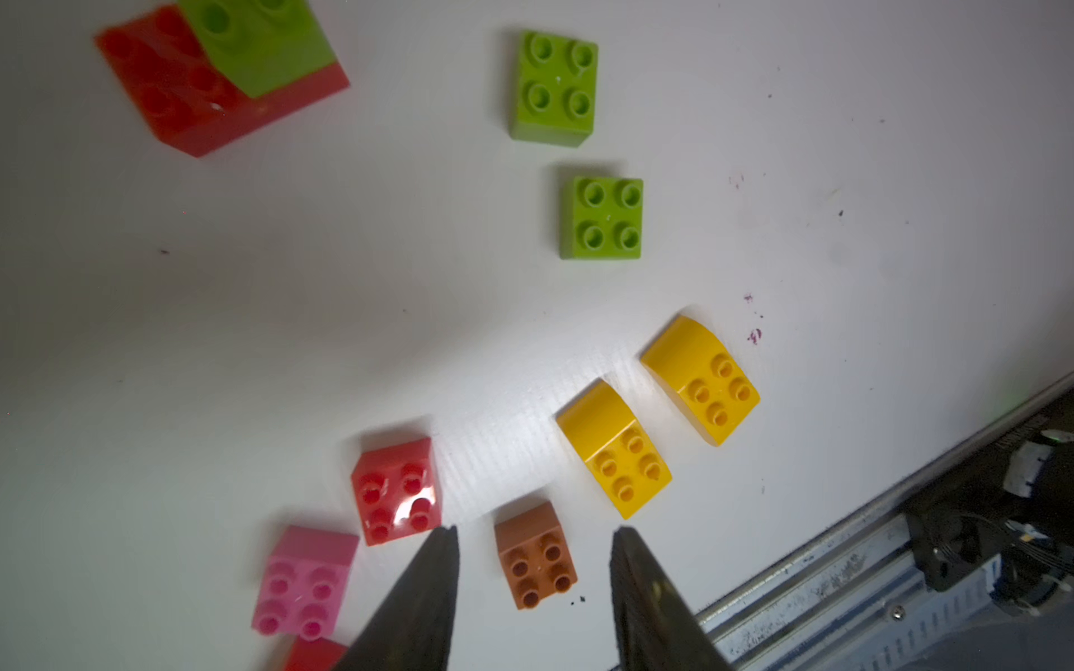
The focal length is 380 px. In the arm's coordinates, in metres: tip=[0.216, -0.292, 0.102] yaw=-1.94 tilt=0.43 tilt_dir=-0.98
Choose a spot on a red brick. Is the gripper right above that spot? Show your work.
Red brick: at (173, 105)
Where the gripper would land: (488, 425)
Error right in the image ≈ -0.104 m
Error up in the image ≈ 0.119 m
Image right, in the arm's axes = (cos(yaw), sin(yaw)) = (cos(-1.94), sin(-1.94)) = (-0.361, -0.933)
Image up, in the arm's axes = (-sin(yaw), cos(yaw)) = (0.933, -0.361)
Move = error right × image right + error up × image up = -0.104 × (-0.361, -0.933) + 0.119 × (0.933, -0.361) = (0.149, 0.054) m
Goal = tip + move = (0.216, -0.292) + (0.149, 0.054) = (0.365, -0.238) m
Length of the move = √(0.149² + 0.054²) = 0.158 m
Lined up (within 0.02 m)? 0.158 ≥ 0.02, so no
